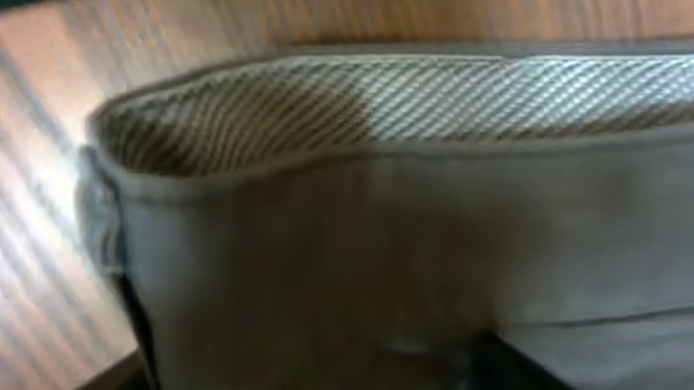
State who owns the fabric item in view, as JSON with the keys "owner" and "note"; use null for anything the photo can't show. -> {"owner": null, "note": "can't tell from the photo"}
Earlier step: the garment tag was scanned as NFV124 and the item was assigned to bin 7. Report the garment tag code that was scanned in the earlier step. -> NFV124
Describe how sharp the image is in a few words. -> Blurry, with little fine detail
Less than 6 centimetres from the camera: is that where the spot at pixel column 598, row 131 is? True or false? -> false
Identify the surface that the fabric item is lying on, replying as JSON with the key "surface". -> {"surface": "brown wood-grain surface"}
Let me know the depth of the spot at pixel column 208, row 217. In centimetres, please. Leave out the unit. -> 8.2
